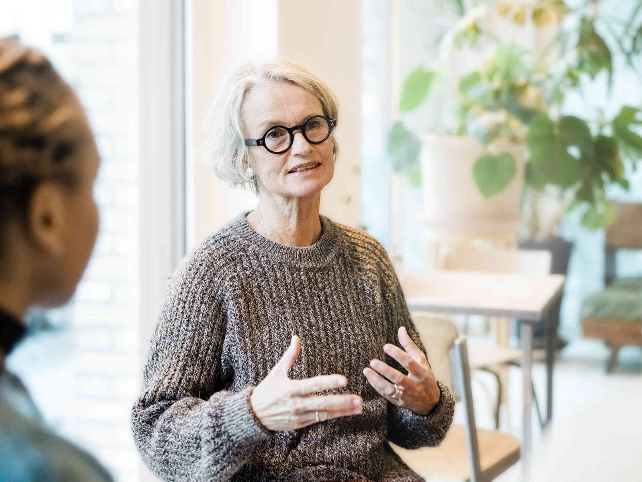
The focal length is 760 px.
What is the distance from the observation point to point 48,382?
185 centimetres

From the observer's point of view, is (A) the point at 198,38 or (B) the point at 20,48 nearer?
(B) the point at 20,48

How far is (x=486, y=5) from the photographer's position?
15.6 ft

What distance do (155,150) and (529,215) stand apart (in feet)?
11.9

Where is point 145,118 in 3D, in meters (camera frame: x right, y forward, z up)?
(-0.56, 2.41, 0.39)

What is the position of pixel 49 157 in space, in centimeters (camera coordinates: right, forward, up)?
(-13, 37, 4)

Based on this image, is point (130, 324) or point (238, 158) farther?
point (130, 324)

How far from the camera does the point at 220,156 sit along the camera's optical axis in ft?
5.25

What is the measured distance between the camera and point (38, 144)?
37 cm

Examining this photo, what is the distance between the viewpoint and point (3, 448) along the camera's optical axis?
0.35 meters

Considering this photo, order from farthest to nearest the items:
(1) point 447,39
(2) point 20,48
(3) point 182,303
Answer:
(1) point 447,39, (3) point 182,303, (2) point 20,48

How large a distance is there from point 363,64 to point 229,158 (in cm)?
375

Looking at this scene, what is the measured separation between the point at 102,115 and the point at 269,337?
1.18 meters

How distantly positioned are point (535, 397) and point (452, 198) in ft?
3.81

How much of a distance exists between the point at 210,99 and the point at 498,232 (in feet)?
6.56

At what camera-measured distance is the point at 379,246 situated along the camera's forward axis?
1680 millimetres

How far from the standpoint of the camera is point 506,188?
3.87 m

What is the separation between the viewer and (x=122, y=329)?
7.94 feet

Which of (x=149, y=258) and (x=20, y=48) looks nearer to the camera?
(x=20, y=48)

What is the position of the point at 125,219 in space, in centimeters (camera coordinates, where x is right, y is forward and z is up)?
(-62, 242, 7)

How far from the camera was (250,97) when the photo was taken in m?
1.54

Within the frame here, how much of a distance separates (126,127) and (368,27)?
123 inches

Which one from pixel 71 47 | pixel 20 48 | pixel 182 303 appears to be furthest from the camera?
pixel 71 47
